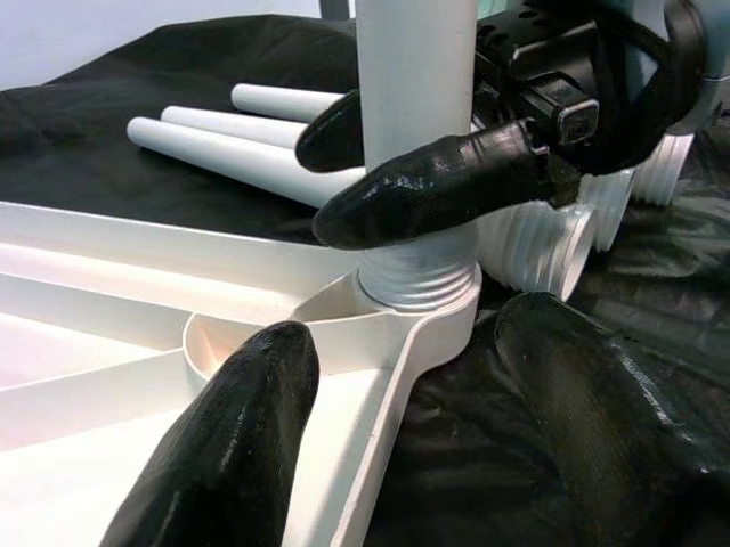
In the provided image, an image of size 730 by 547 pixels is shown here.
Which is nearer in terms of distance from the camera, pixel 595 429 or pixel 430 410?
pixel 595 429

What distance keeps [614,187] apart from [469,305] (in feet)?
0.313

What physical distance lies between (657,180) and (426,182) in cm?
18.4

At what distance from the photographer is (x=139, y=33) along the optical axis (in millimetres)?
501

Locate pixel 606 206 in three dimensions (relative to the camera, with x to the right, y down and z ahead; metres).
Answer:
(0.107, -0.031, 0.207)

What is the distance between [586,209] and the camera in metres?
0.188

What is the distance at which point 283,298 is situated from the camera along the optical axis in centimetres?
21.4

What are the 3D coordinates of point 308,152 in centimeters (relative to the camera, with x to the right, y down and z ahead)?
(-2.6, -5.3, 19.8)

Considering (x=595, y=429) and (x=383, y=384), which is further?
(x=383, y=384)

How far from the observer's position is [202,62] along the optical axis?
0.456 meters

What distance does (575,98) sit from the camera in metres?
0.129

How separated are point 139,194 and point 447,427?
0.796 feet

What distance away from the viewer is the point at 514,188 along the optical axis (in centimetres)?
13.4

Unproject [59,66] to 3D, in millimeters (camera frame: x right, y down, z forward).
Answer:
(-311, -209, 457)

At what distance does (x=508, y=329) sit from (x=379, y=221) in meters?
0.052

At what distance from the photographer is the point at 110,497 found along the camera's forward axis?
142mm

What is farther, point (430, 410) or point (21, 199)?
point (21, 199)

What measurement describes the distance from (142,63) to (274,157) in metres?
0.287

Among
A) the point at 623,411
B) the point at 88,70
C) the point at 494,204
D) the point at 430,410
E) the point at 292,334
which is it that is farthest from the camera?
the point at 88,70

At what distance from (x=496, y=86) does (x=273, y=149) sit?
0.565 feet

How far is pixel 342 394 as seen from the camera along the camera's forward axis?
16.3 cm

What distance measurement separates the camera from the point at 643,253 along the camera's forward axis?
0.746 feet

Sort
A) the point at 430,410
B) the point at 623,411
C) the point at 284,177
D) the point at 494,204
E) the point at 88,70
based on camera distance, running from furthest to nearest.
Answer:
the point at 88,70
the point at 284,177
the point at 430,410
the point at 494,204
the point at 623,411
